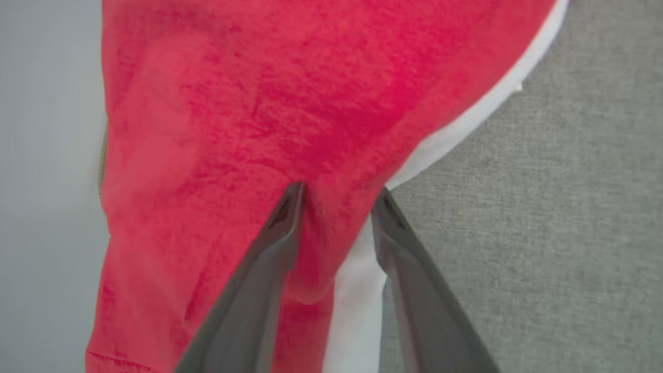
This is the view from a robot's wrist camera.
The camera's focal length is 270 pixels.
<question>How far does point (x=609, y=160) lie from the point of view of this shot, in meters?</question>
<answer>0.090</answer>
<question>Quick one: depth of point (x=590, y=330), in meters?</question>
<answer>0.090</answer>
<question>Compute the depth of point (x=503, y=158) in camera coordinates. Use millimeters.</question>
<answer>98</answer>
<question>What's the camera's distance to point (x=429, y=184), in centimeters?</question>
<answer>10.3</answer>
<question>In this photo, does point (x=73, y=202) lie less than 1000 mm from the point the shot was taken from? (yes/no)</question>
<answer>yes</answer>
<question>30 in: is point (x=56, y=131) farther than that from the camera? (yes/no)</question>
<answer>no</answer>
